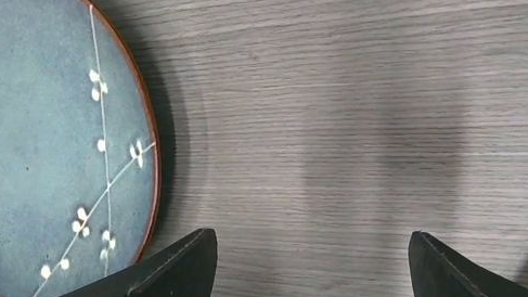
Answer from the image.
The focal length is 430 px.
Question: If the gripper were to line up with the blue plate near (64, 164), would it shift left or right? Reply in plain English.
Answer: To grasp the blue plate near (64, 164), the jaws have to slide left.

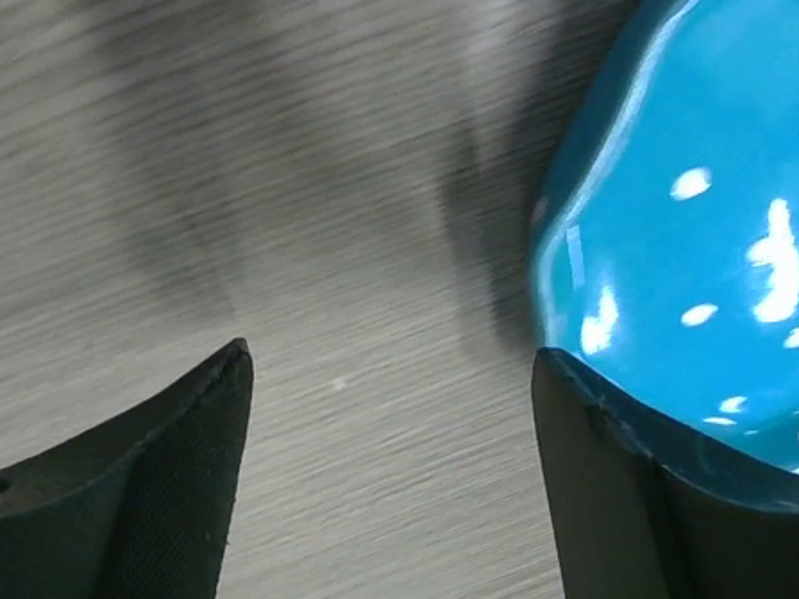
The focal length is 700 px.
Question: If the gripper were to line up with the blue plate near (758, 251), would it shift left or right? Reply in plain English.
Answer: To grasp the blue plate near (758, 251), the jaws have to slide right.

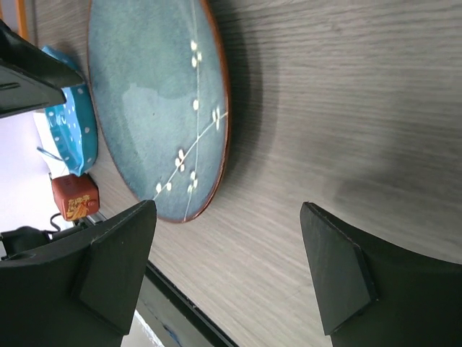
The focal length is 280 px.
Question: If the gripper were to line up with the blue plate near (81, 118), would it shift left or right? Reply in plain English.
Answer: To grasp the blue plate near (81, 118), the jaws have to slide left.

